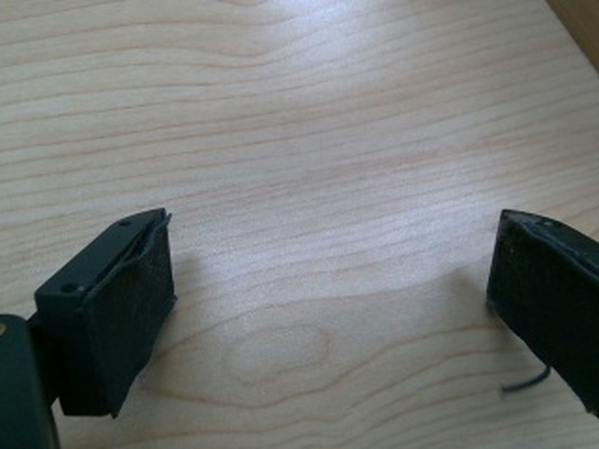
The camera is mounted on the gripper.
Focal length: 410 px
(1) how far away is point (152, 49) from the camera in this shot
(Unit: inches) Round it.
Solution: Depth: 5in.
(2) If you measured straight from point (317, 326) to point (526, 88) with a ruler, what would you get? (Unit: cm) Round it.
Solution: Close to 10cm.
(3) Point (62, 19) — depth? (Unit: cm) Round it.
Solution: 14cm.
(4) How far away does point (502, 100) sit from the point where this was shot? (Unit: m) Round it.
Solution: It's roughly 0.13m from the lens.
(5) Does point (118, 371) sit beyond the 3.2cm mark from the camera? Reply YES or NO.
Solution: YES
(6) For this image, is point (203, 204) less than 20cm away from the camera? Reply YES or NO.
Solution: YES
